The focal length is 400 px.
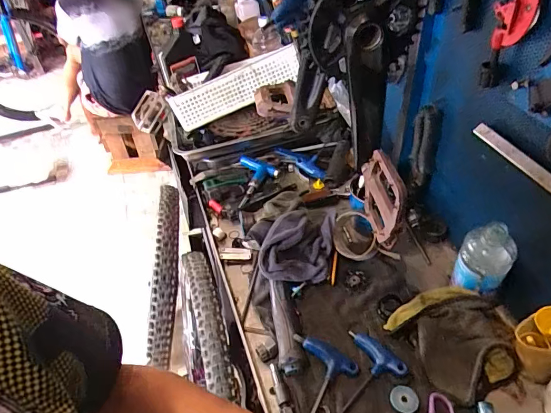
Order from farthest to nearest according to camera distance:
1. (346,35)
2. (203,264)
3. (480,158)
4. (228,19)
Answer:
1. (228,19)
2. (203,264)
3. (480,158)
4. (346,35)

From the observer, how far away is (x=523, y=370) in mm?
576

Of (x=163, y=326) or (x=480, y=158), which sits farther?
(x=163, y=326)

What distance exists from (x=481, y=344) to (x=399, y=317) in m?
0.119

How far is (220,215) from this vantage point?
0.867 meters

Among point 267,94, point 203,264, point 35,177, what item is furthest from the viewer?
point 35,177

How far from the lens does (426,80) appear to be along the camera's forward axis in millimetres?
722

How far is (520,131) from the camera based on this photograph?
529 mm

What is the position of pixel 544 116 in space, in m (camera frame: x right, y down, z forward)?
(0.324, -0.108, 0.485)

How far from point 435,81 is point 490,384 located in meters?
0.478

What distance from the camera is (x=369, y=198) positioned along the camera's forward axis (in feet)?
1.749

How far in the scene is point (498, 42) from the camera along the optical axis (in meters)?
0.513

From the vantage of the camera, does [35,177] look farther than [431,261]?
Yes

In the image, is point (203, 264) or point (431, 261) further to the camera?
point (203, 264)

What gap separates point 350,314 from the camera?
675mm

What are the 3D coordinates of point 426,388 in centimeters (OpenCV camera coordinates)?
(21.5, 25.9, 57.4)

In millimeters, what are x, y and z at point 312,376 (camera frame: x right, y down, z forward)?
(55, 251, 596)

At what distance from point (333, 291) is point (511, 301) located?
27.4cm

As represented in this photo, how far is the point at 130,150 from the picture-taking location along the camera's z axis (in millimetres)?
2385

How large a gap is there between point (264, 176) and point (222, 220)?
15.7cm

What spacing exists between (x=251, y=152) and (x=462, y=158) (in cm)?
47.2

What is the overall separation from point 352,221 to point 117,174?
198.6 cm

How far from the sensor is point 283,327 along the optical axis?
62.9 cm
